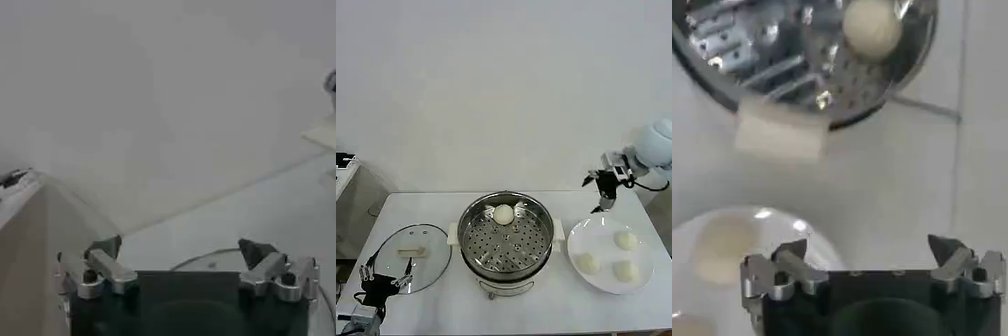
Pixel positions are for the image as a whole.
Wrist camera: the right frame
length the white side handle at [782, 138] please
In cm, please.
Based on the photo, the length of the white side handle at [782, 138] is estimated at 8.3 centimetres.

The white side handle at [782, 138] — how wide is it in reality? In cm, please.
A grasp on the white side handle at [782, 138] requires a jaw opening of about 5.4 centimetres.

From this vantage point, how far off is the white side handle at [782, 138]? In cm, please.
The white side handle at [782, 138] is at a depth of 28.0 centimetres.

